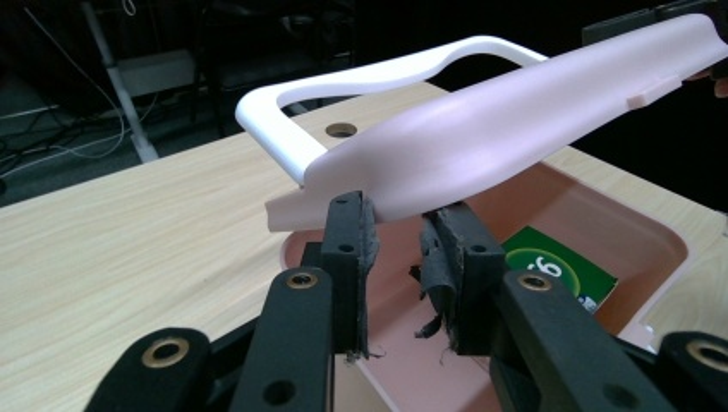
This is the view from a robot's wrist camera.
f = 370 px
Point to the lid, then give the depth in mm. Write "can't see it" for anything that's not in the picture. Answer: (500, 129), 99 mm
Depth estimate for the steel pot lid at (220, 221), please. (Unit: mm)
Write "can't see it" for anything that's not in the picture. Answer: can't see it
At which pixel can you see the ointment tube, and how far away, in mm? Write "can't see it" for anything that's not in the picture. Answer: can't see it
